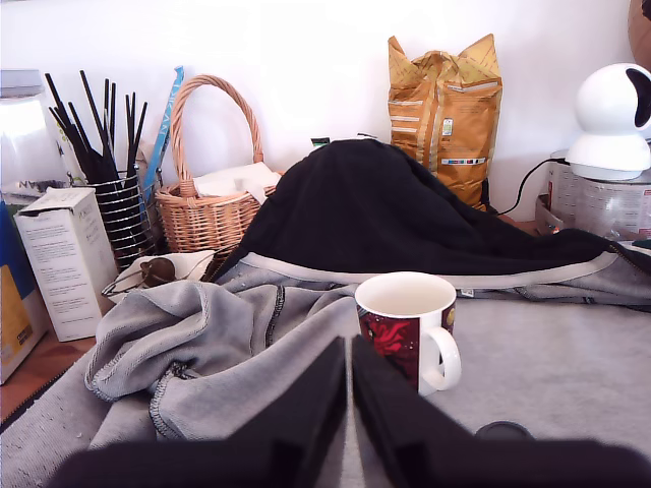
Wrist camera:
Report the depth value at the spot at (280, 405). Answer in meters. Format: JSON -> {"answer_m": 0.09}
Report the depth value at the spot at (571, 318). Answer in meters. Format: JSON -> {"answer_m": 0.45}
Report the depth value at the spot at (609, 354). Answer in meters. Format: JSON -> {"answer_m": 0.39}
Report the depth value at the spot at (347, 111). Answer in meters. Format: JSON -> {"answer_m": 0.68}
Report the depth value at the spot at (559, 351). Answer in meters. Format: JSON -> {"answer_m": 0.40}
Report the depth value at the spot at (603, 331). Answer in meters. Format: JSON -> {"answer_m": 0.42}
